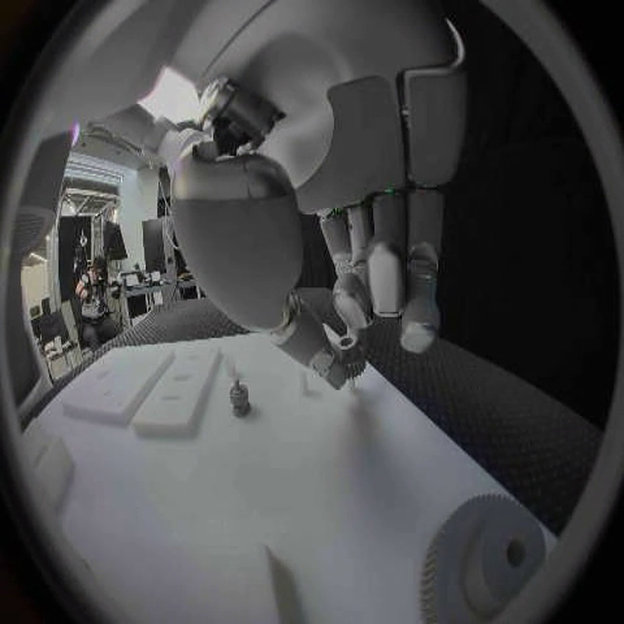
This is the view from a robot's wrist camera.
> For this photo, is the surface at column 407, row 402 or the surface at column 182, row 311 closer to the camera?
The surface at column 407, row 402 is closer to the camera.
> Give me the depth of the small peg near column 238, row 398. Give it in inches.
Looks like 4.5 in.
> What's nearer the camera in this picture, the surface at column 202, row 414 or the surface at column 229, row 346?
That's the surface at column 202, row 414.
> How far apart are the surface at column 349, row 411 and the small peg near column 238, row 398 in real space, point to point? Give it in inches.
Just about 3.2 in.
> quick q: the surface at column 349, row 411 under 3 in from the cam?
no
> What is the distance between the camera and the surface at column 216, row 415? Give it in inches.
I'd say 4.4 in.
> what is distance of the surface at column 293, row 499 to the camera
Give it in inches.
The camera is 2.6 in from the surface at column 293, row 499.
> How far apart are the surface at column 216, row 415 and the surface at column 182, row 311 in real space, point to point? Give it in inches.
That's roughly 16.4 in.
